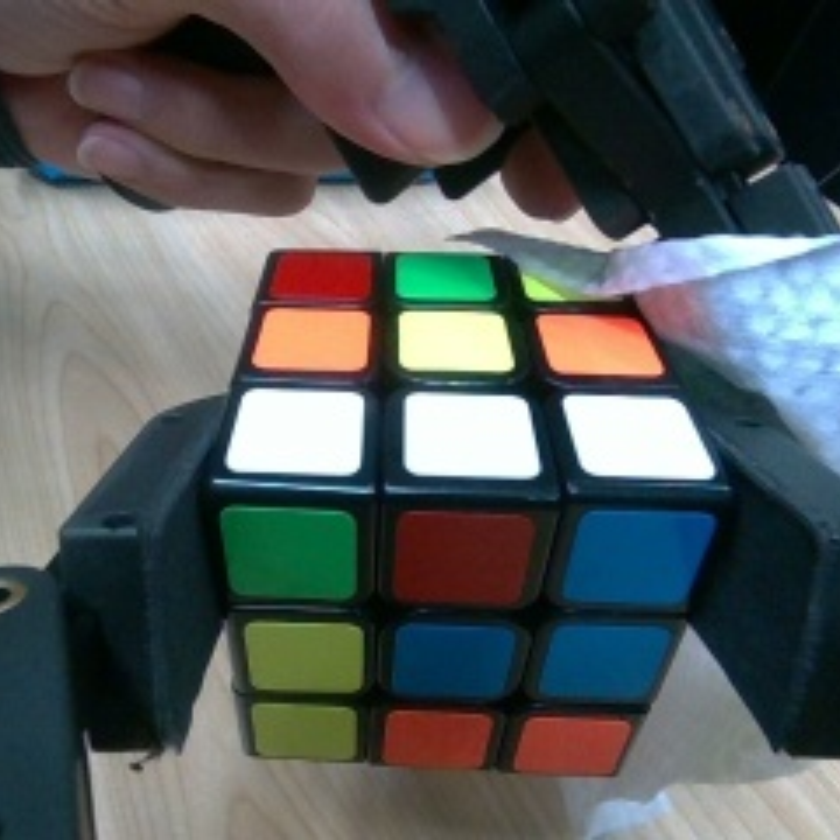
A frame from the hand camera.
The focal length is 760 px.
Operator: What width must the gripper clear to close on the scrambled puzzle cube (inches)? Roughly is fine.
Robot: 2 inches
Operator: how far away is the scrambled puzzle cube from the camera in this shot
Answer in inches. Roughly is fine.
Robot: 3 inches
